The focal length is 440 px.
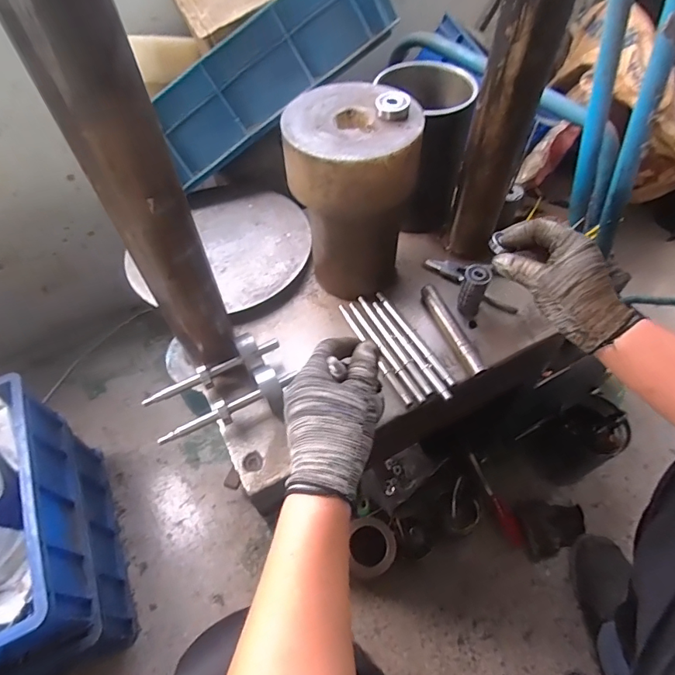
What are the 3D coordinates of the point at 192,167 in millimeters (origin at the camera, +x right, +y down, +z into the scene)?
(-217, -254, 663)

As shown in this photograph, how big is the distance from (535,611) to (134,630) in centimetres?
69.0

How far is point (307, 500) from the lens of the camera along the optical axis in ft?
1.12

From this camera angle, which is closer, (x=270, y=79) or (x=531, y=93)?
(x=531, y=93)

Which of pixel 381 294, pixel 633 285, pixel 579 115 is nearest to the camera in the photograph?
pixel 381 294

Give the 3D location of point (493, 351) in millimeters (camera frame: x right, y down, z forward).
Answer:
(196, 17, 554)

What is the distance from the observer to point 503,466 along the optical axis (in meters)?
0.92

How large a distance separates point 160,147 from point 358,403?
0.25m

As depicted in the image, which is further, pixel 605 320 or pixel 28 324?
pixel 28 324

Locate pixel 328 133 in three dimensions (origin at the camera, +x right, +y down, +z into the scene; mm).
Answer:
(-9, -205, 446)

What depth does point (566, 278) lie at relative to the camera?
428mm

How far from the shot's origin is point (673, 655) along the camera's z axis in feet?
1.37

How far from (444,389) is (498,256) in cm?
15.9

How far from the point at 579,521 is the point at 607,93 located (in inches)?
28.14

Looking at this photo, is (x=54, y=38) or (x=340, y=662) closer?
(x=54, y=38)

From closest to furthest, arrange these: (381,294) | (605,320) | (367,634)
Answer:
(605,320)
(381,294)
(367,634)

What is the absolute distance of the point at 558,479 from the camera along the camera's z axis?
87.5cm

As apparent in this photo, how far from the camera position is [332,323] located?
1.910 feet

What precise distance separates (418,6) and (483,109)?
0.68 m

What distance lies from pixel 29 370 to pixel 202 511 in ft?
1.95

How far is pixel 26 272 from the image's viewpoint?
0.94m

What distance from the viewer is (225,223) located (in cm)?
66.5

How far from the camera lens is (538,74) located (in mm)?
448
